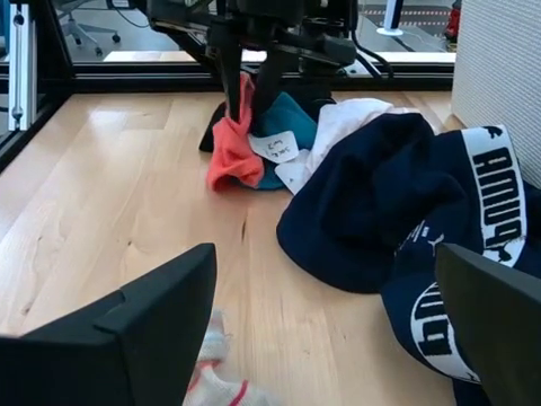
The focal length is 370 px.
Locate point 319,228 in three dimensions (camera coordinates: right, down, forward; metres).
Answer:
(0.036, 0.018, 0.261)

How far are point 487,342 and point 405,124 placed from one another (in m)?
0.237

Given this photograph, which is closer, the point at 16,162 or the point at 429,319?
the point at 429,319

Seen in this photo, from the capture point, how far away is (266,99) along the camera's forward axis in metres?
0.337

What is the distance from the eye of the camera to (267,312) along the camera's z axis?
0.250 m

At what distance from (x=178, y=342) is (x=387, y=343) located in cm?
18.7

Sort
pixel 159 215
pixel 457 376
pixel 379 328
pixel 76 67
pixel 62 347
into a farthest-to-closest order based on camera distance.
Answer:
1. pixel 76 67
2. pixel 159 215
3. pixel 379 328
4. pixel 457 376
5. pixel 62 347

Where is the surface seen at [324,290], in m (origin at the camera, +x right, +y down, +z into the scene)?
(0.039, 0.064, 0.264)

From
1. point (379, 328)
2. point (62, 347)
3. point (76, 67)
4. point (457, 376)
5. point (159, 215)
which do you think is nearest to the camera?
point (62, 347)

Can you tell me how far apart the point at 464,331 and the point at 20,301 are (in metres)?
0.279

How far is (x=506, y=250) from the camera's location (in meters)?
0.220

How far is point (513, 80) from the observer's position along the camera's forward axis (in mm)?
335

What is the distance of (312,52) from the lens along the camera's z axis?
31.1cm

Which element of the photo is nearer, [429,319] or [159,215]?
[429,319]

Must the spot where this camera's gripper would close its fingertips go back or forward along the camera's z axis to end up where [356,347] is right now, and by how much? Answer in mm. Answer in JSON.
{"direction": "forward", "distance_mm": 120}

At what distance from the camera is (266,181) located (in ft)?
1.163

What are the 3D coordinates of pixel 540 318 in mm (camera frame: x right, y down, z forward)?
(50, 22, 64)

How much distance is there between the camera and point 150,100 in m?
0.515

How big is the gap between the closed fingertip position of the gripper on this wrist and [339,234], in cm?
15.6

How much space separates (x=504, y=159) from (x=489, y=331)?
0.725 ft

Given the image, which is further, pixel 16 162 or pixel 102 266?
pixel 16 162

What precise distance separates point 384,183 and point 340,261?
6.5cm

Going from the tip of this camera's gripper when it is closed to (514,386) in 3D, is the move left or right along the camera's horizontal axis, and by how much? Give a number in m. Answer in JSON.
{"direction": "right", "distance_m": 0.033}

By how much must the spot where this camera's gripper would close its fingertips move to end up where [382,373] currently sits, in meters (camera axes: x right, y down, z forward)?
(0.051, 0.085, 0.107)

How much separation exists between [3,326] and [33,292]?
27 mm

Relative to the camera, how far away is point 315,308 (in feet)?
0.827

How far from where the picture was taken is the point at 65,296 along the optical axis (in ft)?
0.859
